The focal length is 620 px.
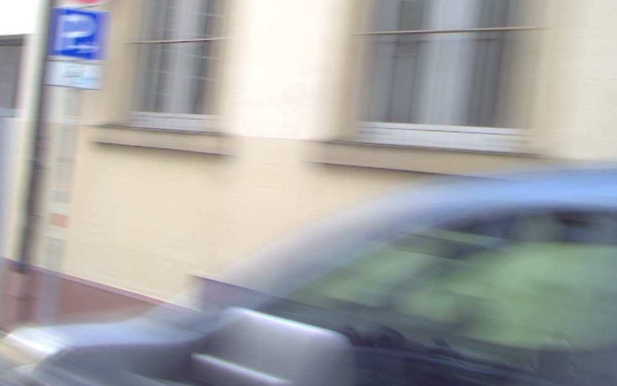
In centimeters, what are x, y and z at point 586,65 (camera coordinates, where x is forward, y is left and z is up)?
(341, -151, 67)

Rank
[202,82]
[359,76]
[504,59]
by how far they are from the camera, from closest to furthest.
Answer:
[504,59] < [359,76] < [202,82]

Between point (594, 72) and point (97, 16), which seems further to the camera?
point (97, 16)

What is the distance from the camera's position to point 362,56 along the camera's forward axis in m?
4.19

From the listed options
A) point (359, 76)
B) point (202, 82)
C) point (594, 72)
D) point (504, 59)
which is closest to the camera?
point (594, 72)

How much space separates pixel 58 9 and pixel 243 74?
184 centimetres

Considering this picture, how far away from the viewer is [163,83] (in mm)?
5298

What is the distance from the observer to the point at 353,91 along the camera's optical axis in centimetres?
413

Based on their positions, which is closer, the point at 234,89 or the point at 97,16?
the point at 234,89

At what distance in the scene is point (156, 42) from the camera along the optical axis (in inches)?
206

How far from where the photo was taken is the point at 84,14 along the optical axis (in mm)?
5193

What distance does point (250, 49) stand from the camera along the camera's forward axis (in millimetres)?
4611

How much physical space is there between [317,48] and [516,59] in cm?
133

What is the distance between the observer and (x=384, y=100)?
13.9 ft

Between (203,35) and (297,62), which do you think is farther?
(203,35)

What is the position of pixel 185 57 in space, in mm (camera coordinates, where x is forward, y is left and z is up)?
(5153, 1032, 1086)

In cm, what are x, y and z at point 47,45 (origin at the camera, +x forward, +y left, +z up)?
(554, 236, 128)

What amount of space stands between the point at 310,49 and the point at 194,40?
3.84ft

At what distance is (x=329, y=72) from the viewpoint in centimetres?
421

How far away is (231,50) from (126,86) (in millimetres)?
1270

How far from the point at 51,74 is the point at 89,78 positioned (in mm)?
341

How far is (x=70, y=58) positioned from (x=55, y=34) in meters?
0.23

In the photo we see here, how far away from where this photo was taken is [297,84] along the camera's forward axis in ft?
14.3
